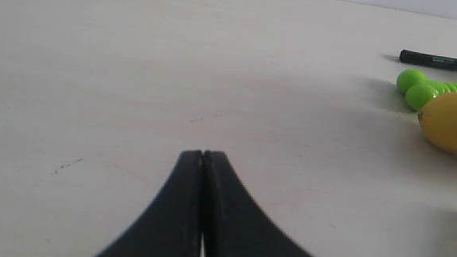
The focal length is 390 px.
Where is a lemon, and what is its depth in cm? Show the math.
Position in the image: (438, 114)
Opposite edges: (437, 97), (437, 146)
Size in pixels = 146 - 97 = 49 px
Actual size ≈ 4.6 cm
Distance = focal length × actual size / size in pixels = 390 × 4.6 / 49 = 36.6 cm
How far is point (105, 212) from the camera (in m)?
0.290
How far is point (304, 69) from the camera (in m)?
0.474
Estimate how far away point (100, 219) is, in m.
0.285
